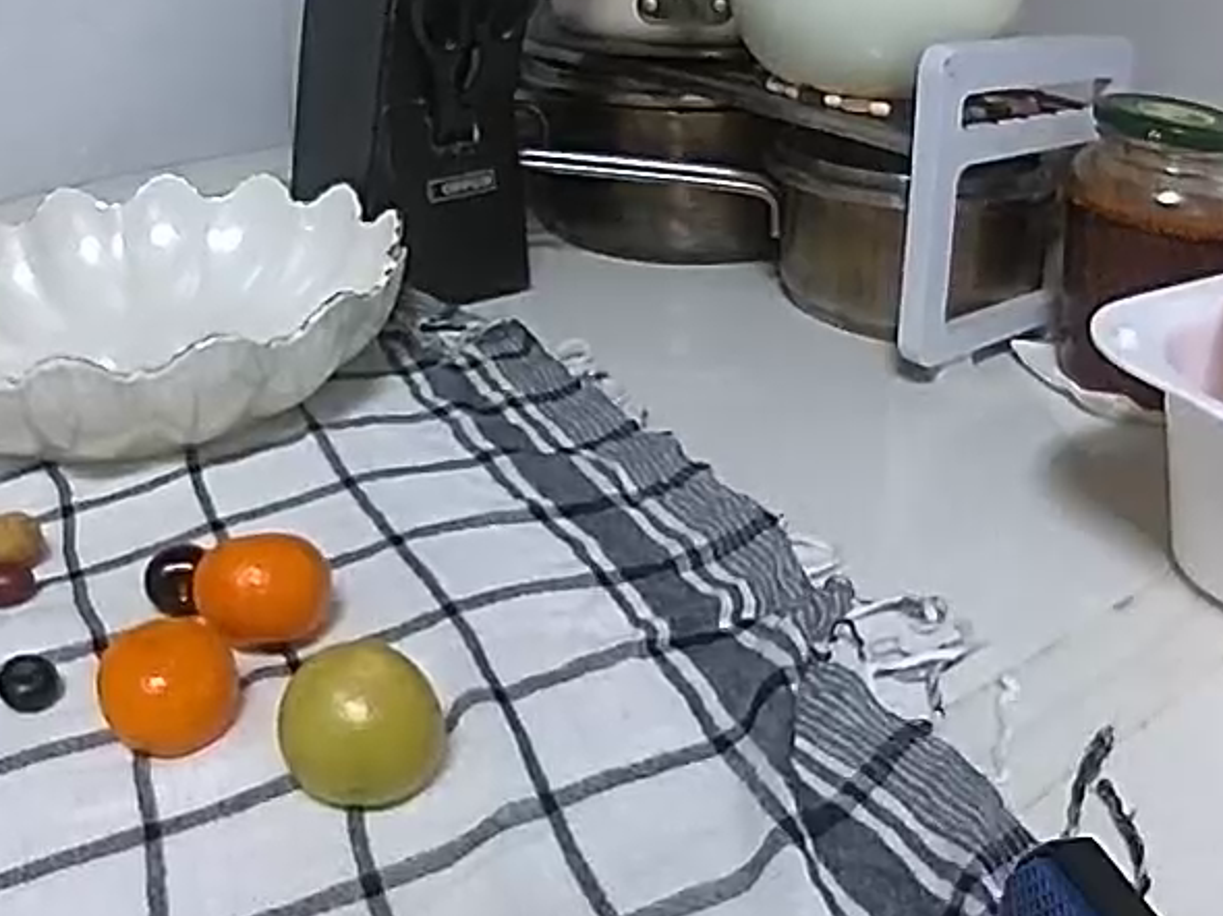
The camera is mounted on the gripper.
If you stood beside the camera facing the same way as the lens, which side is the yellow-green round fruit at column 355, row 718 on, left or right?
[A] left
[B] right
[A]
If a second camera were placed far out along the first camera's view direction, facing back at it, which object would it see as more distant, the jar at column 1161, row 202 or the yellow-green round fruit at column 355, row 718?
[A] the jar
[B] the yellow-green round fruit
[B]
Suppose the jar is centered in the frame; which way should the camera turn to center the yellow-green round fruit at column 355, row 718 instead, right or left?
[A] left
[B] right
[A]
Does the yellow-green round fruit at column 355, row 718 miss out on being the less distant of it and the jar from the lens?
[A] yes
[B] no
[B]
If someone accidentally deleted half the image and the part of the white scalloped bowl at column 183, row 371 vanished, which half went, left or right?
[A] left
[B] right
[A]
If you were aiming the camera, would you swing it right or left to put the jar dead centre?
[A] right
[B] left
[A]
